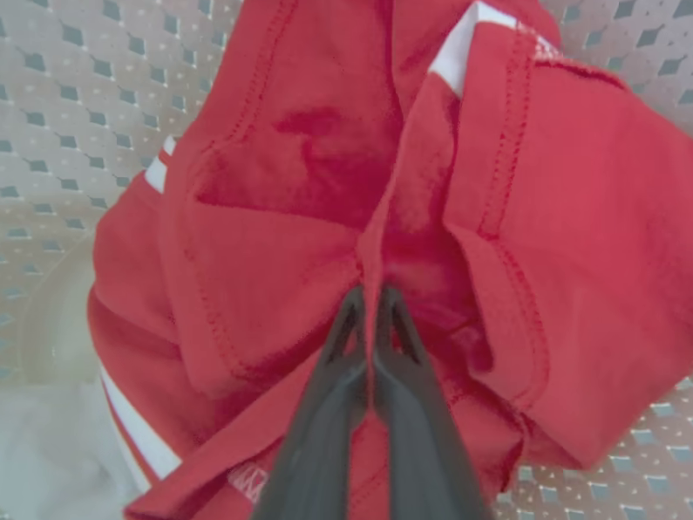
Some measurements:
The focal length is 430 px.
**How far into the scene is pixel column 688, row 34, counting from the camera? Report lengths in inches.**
5.1

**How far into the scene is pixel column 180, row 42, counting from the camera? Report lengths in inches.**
6.1

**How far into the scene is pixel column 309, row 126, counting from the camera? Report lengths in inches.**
5.8

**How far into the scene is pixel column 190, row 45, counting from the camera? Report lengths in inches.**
6.3

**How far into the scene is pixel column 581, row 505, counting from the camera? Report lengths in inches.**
5.0

